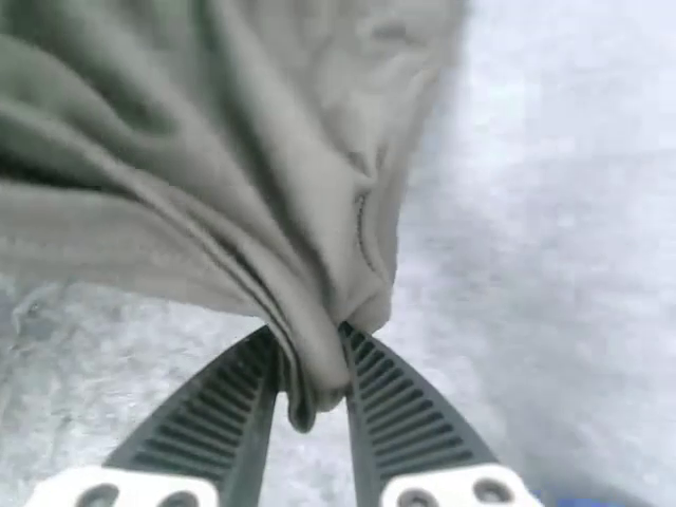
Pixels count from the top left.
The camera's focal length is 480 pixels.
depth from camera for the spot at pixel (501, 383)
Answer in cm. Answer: 27.3
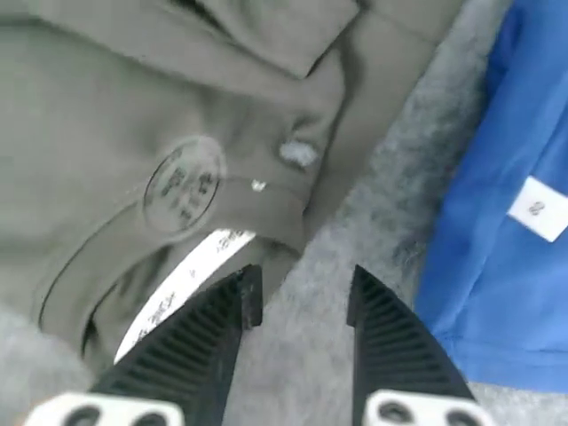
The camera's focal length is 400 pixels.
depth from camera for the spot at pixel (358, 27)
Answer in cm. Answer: 13.9
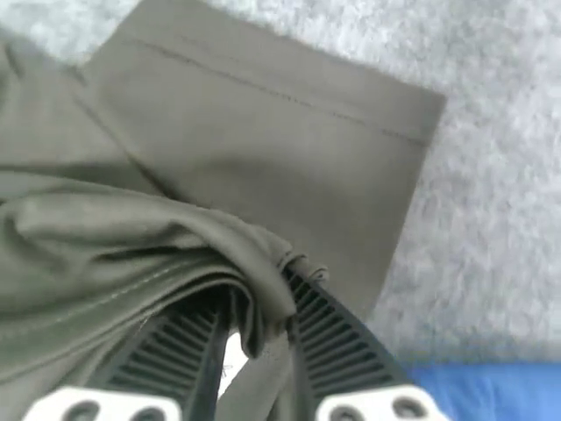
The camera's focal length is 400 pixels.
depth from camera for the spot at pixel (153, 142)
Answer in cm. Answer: 13.9
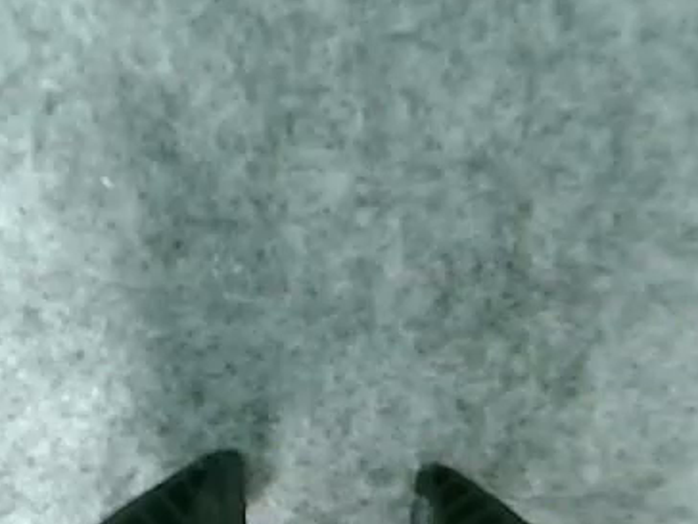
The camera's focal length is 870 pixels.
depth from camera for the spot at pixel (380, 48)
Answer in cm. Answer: 10.5
